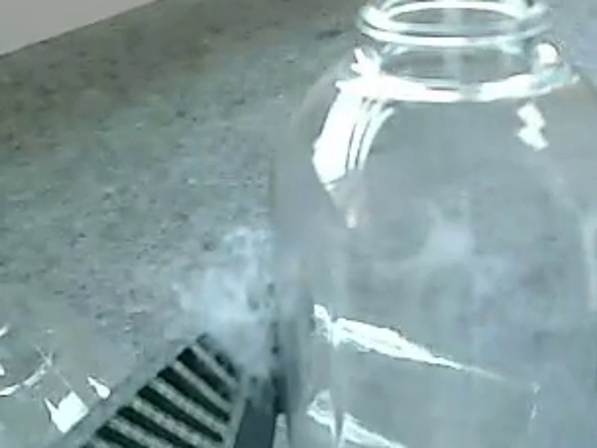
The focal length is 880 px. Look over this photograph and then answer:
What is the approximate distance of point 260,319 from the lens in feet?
0.379

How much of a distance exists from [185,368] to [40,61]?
1.441 ft

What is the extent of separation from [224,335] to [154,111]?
360mm

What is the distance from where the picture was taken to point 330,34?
535 mm

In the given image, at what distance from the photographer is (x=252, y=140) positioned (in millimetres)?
433

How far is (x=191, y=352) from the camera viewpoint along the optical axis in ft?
0.371

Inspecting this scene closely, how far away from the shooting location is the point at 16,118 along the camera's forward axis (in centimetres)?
46.0

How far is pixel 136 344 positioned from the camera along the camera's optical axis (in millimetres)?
318

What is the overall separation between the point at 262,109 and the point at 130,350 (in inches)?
7.12

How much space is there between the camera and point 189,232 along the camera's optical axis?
0.372 metres

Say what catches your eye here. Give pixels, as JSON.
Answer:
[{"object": "upright bottle", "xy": [454, 226]}]

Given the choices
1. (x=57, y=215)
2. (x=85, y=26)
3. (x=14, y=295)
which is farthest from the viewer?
(x=85, y=26)

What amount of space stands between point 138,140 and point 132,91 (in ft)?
0.178

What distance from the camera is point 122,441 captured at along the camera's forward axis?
3.94 inches

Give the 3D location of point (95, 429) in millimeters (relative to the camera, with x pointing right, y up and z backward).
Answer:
(-22, -23, -101)

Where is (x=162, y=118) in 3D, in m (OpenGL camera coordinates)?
(-0.070, 0.054, -0.455)

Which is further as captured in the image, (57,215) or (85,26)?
(85,26)
